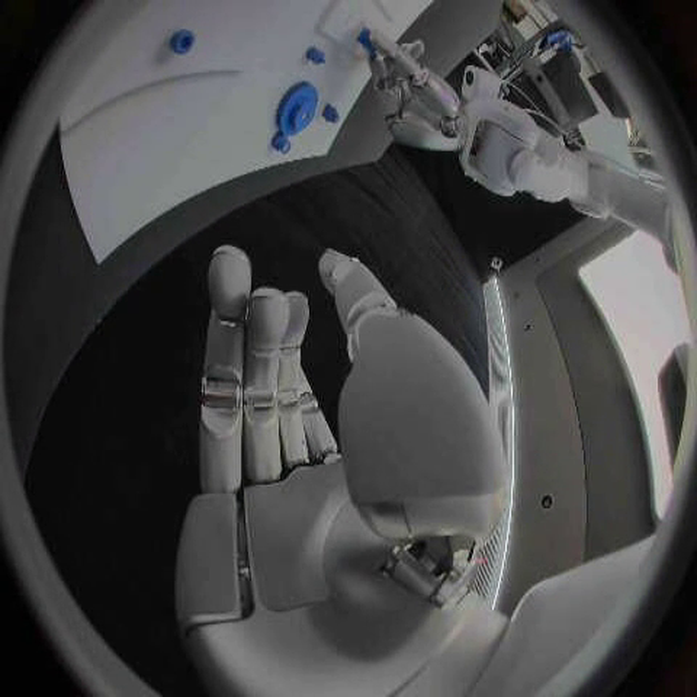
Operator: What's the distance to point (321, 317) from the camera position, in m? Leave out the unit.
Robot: 0.802
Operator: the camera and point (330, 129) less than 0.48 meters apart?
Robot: yep
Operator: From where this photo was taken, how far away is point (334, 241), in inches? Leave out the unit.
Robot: 38.0
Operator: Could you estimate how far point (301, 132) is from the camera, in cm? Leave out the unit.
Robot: 21.9
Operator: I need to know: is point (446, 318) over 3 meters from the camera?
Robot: nope
